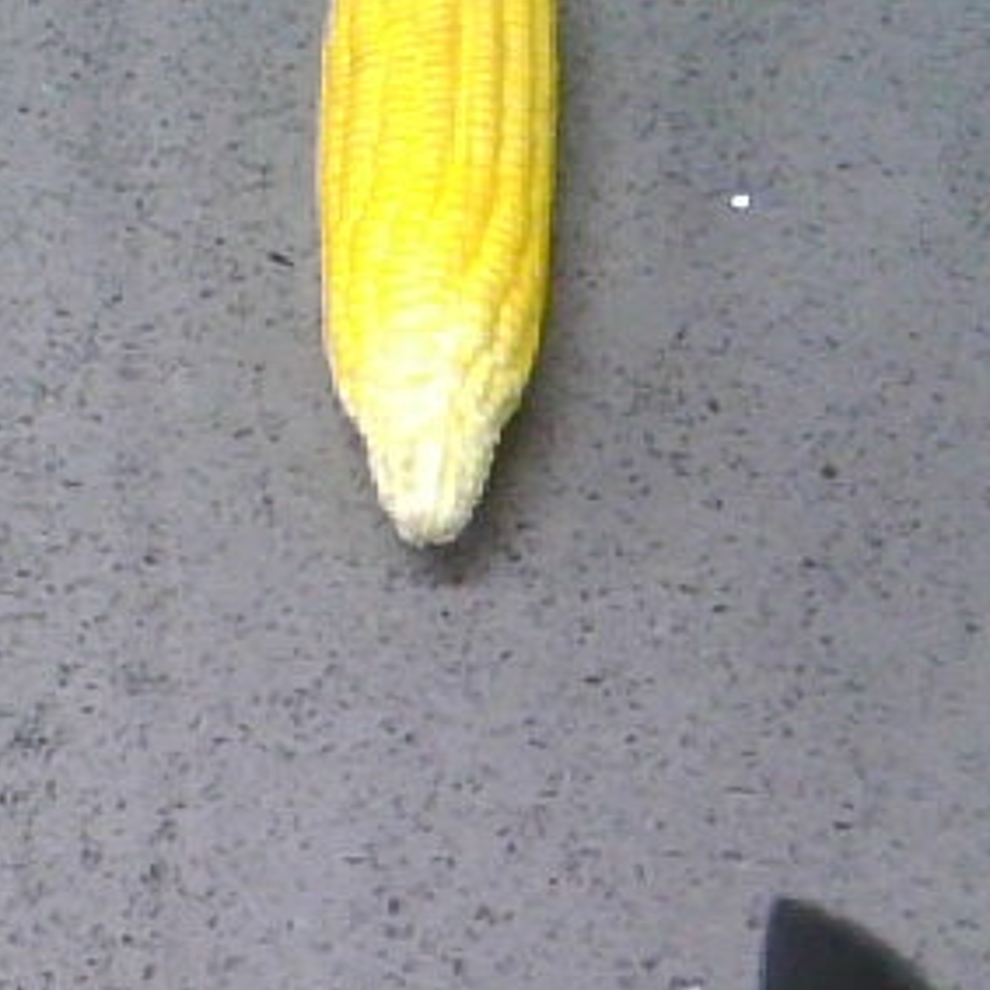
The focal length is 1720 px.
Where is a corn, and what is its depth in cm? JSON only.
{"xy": [442, 5], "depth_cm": 36.3}
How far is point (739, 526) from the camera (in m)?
0.340
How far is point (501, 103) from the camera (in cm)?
34.9
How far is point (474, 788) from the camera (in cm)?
30.6
